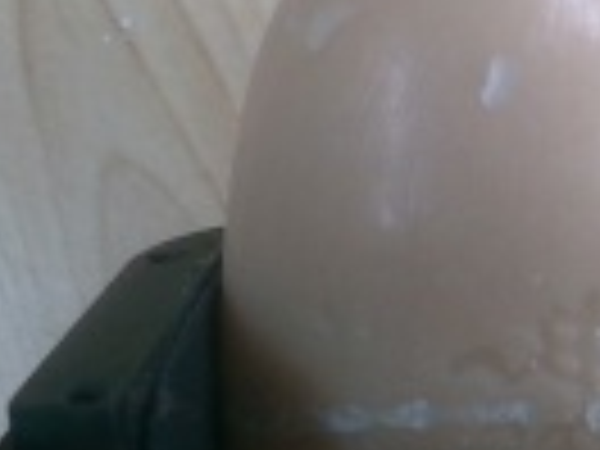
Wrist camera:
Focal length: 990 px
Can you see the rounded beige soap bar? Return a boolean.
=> true
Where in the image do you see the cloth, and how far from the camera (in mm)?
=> no cloth in this image
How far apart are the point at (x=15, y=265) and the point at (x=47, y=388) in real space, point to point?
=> 66 millimetres
